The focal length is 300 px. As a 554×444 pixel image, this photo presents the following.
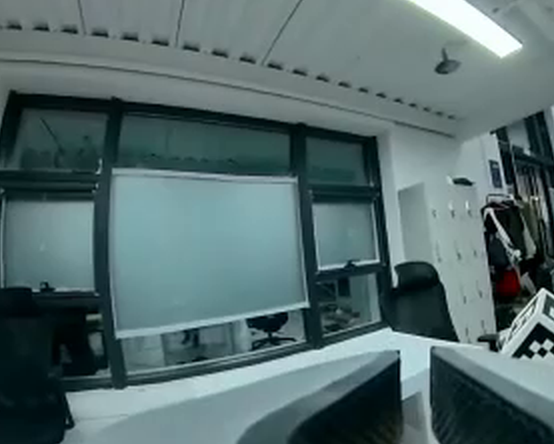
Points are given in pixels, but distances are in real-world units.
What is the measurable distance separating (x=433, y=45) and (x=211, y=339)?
10.434 feet

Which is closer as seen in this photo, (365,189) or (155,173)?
(155,173)

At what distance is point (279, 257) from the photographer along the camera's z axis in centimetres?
296.3

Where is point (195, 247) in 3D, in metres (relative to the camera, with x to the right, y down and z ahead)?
(-0.691, 0.208, 2.740)

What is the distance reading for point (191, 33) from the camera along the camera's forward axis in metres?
2.230

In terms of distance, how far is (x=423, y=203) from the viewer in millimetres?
2689

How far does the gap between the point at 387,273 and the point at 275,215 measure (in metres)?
1.391

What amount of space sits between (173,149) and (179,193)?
42.7 cm

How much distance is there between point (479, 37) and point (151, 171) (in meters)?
2.698

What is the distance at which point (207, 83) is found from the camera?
2.531 meters

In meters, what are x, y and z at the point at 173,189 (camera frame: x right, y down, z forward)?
(-0.883, -0.265, 2.735)

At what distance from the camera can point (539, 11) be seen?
1.235 metres

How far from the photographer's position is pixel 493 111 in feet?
9.487

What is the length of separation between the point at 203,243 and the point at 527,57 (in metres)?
3.465

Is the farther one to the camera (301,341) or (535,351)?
(301,341)

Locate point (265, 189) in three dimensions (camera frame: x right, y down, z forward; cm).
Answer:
(-11.9, -31.0, 301.2)

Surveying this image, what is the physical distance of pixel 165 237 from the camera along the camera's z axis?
266.9 centimetres

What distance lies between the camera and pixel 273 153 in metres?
3.175

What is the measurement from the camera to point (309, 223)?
3040mm

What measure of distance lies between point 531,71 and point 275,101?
2.661 metres

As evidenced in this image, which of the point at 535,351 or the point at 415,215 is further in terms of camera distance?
the point at 415,215
